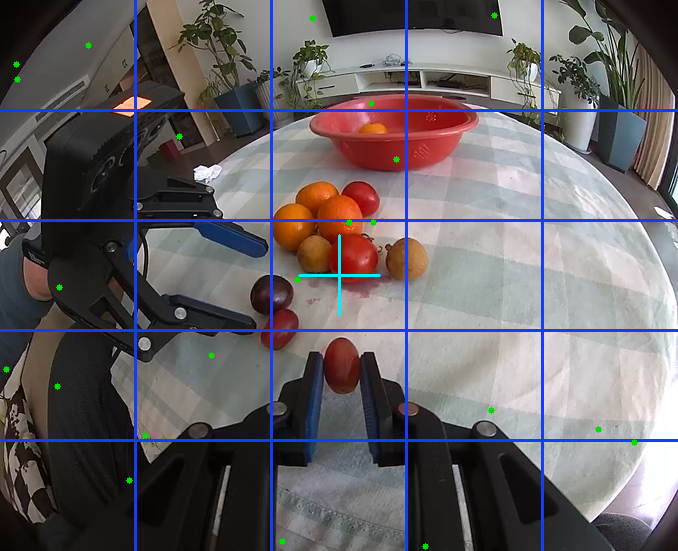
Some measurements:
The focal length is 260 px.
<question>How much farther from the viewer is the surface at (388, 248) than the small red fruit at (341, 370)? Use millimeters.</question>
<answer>48 mm</answer>
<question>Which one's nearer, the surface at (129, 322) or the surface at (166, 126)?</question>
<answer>the surface at (129, 322)</answer>
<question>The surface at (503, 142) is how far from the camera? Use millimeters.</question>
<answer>272 mm</answer>
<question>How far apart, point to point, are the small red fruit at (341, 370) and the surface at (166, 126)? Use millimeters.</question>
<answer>3888 mm</answer>
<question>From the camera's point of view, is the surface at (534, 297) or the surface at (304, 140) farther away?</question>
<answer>the surface at (304, 140)</answer>
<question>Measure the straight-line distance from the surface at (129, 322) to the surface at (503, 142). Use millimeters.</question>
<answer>451 mm</answer>
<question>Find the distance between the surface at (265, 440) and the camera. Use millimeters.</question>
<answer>65 mm</answer>
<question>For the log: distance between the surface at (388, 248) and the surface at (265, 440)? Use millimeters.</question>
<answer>134 mm</answer>
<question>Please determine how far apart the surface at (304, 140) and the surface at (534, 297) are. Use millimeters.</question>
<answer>392 mm</answer>
